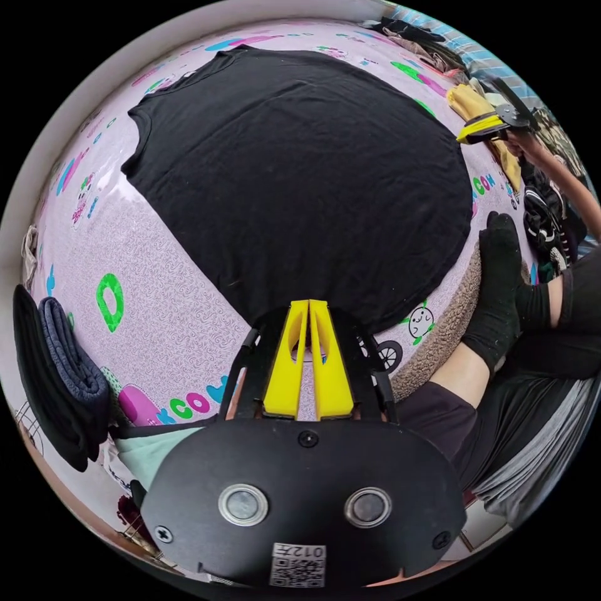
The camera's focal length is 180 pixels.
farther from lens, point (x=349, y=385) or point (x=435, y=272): point (x=435, y=272)
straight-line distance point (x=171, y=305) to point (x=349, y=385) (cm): 21
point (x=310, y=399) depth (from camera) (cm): 20
